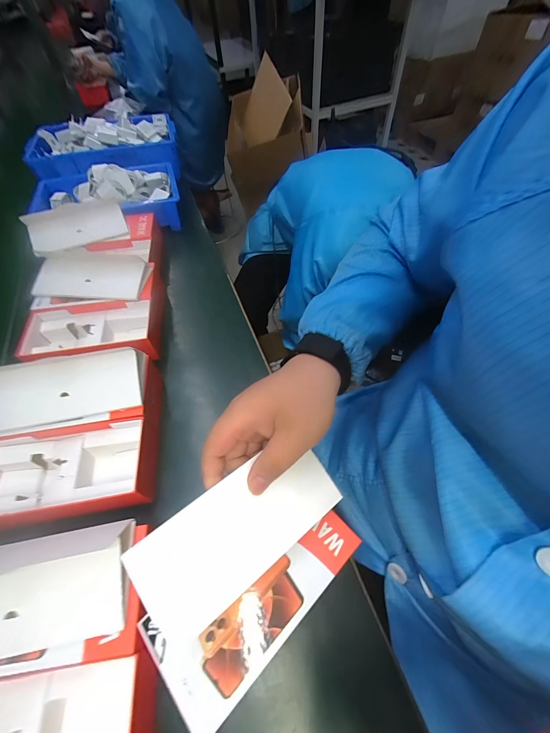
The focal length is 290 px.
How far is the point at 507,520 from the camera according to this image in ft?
0.652

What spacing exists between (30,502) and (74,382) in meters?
0.141

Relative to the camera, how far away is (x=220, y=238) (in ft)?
7.304

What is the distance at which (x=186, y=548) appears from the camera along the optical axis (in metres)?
0.221

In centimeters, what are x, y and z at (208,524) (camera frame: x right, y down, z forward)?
(-5.3, 12.7, 23.2)

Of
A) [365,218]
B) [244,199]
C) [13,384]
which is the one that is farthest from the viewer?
[244,199]

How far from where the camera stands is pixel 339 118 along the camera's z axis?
80.78 inches

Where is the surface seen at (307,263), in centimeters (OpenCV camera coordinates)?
(6.8, -21.5, 60.1)

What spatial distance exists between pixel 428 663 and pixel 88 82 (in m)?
2.120

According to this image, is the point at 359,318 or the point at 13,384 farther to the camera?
the point at 13,384

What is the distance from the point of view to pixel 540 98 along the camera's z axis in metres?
0.167

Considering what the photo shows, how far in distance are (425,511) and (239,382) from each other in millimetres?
288

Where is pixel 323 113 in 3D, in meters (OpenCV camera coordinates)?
(0.316, -1.671, 1.903)

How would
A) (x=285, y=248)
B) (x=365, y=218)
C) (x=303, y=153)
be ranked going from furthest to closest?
(x=303, y=153), (x=285, y=248), (x=365, y=218)

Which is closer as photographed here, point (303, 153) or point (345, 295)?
point (345, 295)

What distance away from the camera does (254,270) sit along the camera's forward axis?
970 millimetres

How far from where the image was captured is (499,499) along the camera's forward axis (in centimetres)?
20.4

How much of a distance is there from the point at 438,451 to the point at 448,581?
0.101m

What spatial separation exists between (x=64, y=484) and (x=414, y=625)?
0.399 meters

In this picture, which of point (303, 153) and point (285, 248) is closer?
point (285, 248)

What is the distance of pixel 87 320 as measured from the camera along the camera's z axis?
0.463m

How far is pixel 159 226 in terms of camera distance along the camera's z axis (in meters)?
0.661

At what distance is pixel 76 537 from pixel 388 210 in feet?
1.519
